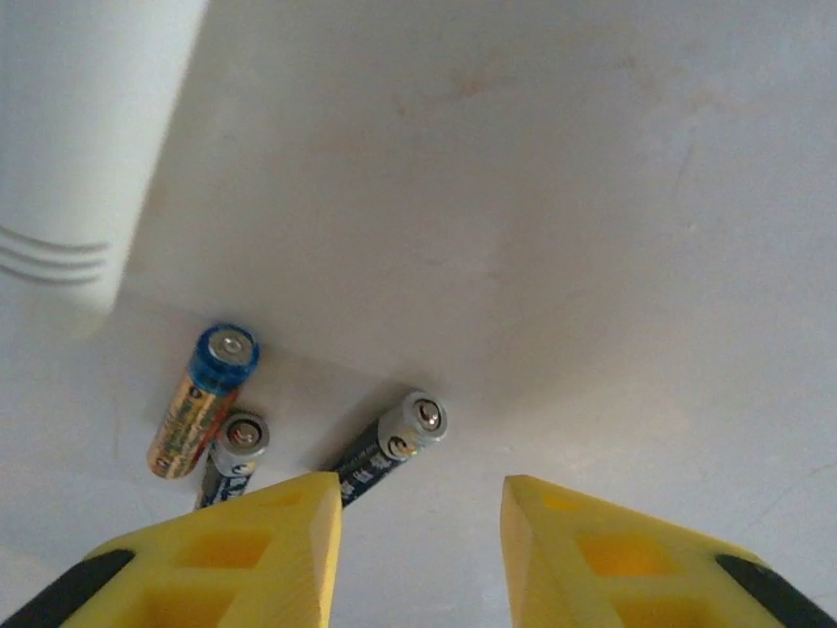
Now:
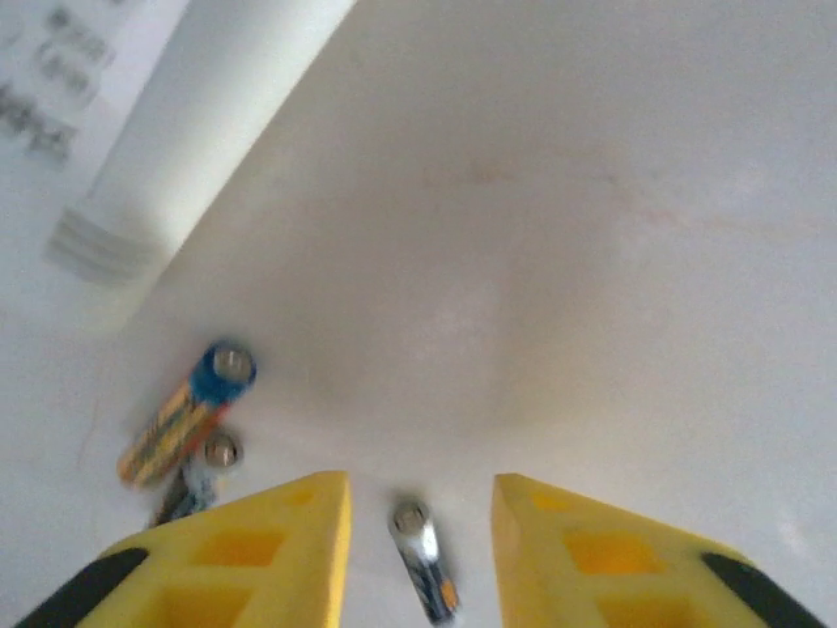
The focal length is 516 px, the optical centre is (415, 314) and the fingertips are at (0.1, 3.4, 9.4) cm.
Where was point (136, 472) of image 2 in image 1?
[165, 464]
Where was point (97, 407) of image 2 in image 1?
[115, 403]
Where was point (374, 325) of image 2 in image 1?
[374, 284]
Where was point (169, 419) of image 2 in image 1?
[180, 410]
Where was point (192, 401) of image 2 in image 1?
[197, 390]
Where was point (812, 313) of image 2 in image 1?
out of view
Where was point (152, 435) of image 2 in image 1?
[169, 427]
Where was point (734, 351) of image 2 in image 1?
[806, 254]
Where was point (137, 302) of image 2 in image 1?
[107, 301]
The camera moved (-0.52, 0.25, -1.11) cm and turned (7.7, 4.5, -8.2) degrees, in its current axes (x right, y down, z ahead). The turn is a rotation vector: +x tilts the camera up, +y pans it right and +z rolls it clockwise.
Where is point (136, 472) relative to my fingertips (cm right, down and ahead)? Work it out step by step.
Same point in image 1: (165, 464)
Lens distortion: small
Corrected for the turn = (165, 464) rotated by (-7.7, -4.5, 8.2) degrees = (73, 507)
Parallax in x = 73 − 136 = -63 px
Pixels from centre = 73 − 415 = -342 px
Depth = (focal length × move right − pixels from centre × move ahead) / parallax = (516 × (-0.52) − (-342) × (-1.11)) / (-63) = (-268.32 − 379.62) / (-63) = -647.94 / (-63) = 10.3 cm
Right of the camera = (x − centre x) × depth / focal length = (136 − 415) × 10.3 / 516 = -5.6 cm
Down from the camera = (y − centre y) × depth / focal length = (472 − 314) × 10.3 / 516 = 3.2 cm
Offset = (right, down, depth) − fingertips = (-5.6, 3.2, 10.3) − (0.1, 3.4, 9.4) = (-5.7, -0.2, 0.9) cm
Is that point where the fingertips would close? no
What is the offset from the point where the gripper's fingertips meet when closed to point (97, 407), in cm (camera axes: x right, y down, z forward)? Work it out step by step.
Same point in image 1: (115, 403)
Lens distortion: small
Corrected for the turn = (115, 403) rotated by (-7.7, -4.5, 8.2) degrees = (33, 432)
Parallax in x = 33 − 97 = -64 px
Pixels from centre = 33 − 415 = -382 px
Depth = (focal length × move right − pixels from centre × move ahead) / parallax = (516 × (-0.52) − (-382) × (-1.11)) / (-64) = (-268.32 − 424.02) / (-64) = -692.34 / (-64) = 10.8 cm
Right of the camera ≈ -6.8 cm
Down from the camera ≈ 2.0 cm
Offset = (right, down, depth) − fingertips = (-6.8, 2.0, 10.8) − (0.1, 3.4, 9.4) = (-6.9, -1.4, 1.4) cm
Is that point where the fingertips would close? no
